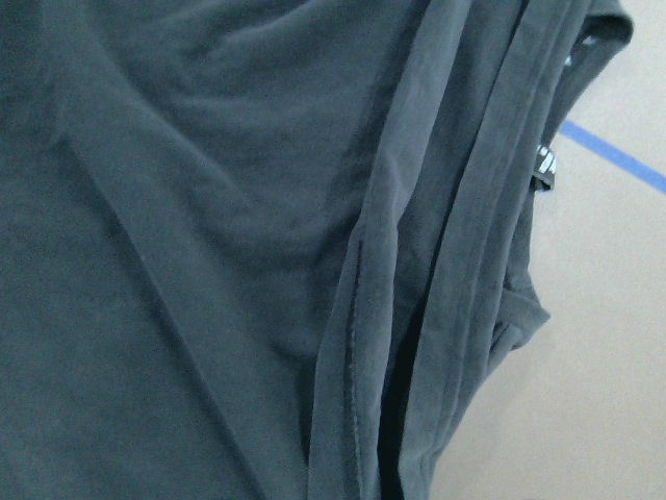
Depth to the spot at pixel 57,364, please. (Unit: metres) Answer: Approximately 0.200 m.
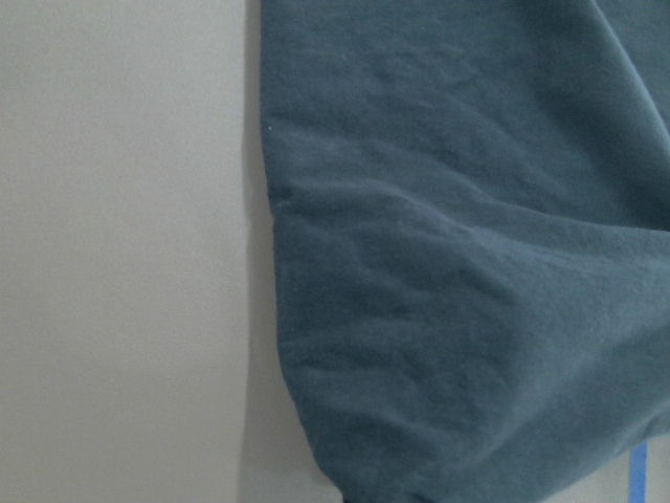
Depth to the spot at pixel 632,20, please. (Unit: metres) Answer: Approximately 0.238 m.
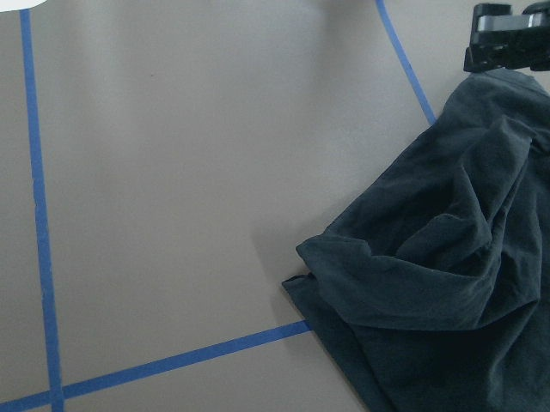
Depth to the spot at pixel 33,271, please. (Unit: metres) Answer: Approximately 0.342 m.
